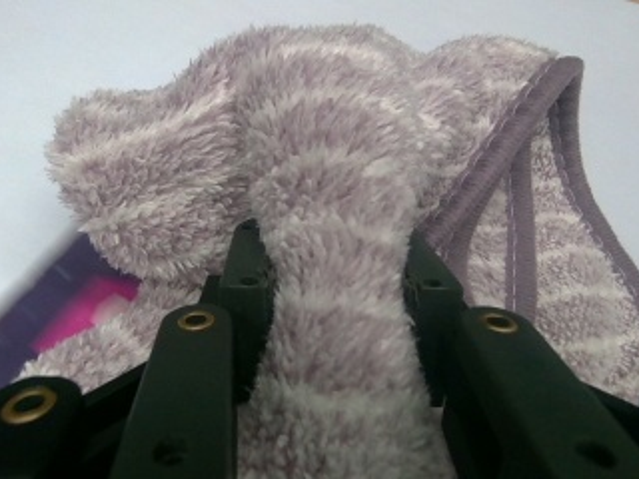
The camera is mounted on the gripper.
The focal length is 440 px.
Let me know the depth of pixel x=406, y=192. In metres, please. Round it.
0.07 m
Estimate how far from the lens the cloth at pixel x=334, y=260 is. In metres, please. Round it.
0.07 m
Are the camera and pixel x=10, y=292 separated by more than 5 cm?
yep
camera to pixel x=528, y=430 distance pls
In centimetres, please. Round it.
5 cm
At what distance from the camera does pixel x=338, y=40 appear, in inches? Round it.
3 in
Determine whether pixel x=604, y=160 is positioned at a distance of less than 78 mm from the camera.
nope
